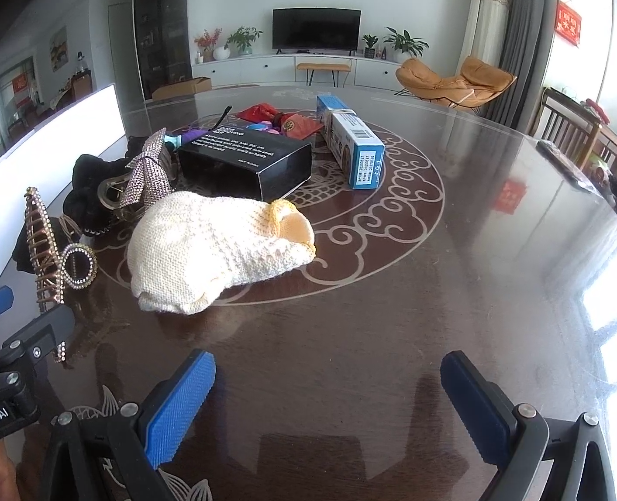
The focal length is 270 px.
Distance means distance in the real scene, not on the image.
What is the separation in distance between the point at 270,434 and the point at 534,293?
0.188 meters

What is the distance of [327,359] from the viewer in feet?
0.379

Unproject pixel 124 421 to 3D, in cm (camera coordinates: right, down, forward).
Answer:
(-5.5, 4.7, 5.2)

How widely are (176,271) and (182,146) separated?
0.145 m

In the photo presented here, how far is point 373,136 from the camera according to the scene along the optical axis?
0.190 meters

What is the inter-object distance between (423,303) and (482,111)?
9.146 ft

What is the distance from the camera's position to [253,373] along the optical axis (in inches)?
4.35

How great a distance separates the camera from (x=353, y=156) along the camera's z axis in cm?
19.0

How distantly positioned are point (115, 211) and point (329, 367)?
17.1 cm

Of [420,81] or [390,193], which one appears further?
[420,81]

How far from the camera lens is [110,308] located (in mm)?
131

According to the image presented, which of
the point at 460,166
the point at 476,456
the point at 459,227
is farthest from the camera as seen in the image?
the point at 460,166

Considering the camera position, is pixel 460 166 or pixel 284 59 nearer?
pixel 460 166

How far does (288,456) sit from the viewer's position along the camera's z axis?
0.085 metres

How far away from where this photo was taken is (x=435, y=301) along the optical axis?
0.137 meters

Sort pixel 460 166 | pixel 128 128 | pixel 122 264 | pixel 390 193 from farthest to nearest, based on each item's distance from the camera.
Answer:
1. pixel 128 128
2. pixel 460 166
3. pixel 390 193
4. pixel 122 264

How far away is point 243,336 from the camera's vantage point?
124 millimetres

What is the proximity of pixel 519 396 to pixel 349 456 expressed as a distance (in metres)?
0.096

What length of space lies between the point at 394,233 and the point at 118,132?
465mm

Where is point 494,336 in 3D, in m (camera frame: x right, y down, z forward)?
(0.104, 0.047, 0.119)

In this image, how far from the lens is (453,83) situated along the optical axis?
132.3 centimetres

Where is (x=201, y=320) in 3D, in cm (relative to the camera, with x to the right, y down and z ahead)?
(-5.6, 3.5, 12.9)

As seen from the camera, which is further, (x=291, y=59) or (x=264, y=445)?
(x=291, y=59)
